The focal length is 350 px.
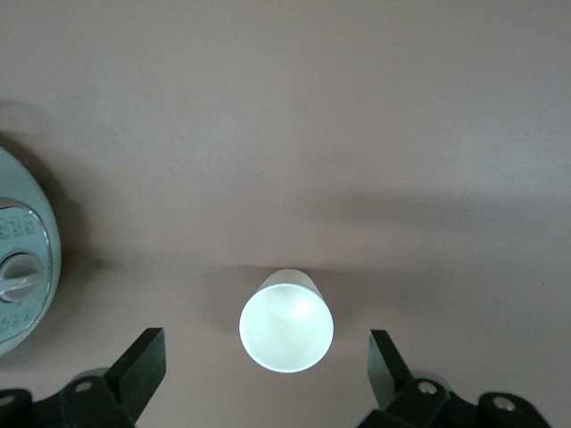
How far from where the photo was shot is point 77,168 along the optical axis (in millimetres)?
355

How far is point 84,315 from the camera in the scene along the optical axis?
0.376m

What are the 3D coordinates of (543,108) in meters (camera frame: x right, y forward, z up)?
(0.250, 0.335, 0.107)

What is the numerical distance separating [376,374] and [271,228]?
233mm

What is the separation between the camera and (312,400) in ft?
1.255

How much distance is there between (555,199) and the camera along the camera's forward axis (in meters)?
0.346

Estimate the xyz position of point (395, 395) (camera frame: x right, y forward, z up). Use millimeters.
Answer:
(35, 111, -57)

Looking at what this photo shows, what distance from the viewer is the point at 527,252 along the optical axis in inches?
13.93

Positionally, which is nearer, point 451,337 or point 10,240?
point 10,240

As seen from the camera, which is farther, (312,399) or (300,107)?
(312,399)

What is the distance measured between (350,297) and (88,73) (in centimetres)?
35.0

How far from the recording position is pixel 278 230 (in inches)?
14.10

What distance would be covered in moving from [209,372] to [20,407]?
306mm

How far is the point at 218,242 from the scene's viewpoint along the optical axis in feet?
1.185

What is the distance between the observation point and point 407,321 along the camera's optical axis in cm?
36.7

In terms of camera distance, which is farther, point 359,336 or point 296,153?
point 359,336

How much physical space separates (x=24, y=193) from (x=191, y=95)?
17.5 cm

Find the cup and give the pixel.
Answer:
[285, 322]
